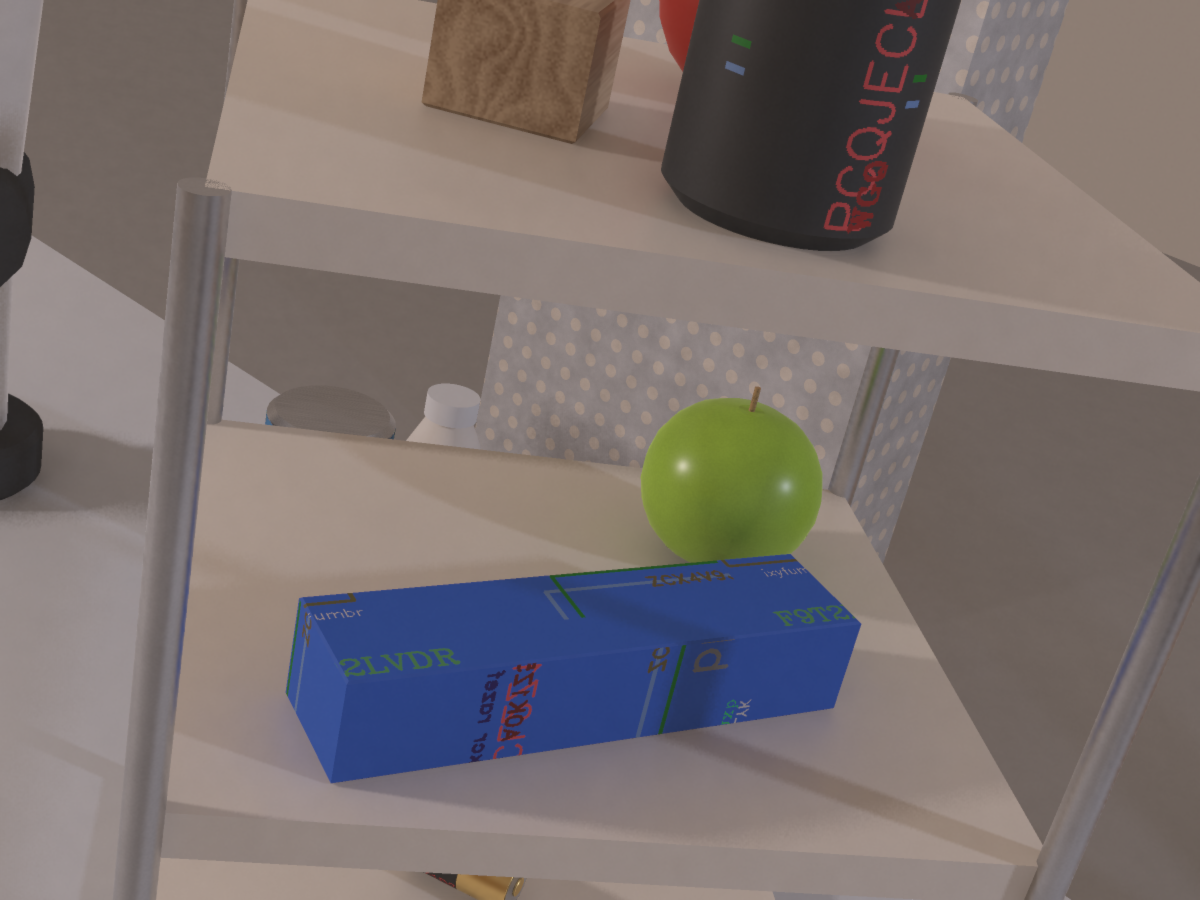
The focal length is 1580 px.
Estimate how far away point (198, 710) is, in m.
0.496
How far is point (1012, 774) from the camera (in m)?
2.259
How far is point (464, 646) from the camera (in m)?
0.490
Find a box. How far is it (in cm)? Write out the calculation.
Pixel: (560, 661)
Edge pixels: (286, 692), (855, 641)
Span in pixels = √((855 - 286)² + (692 - 641)²) = 571 px
True span ≈ 19.6 cm
Distance from the camera = focal length · true span / span in pixels = 1580 · 19.6 / 571 = 54.2 cm
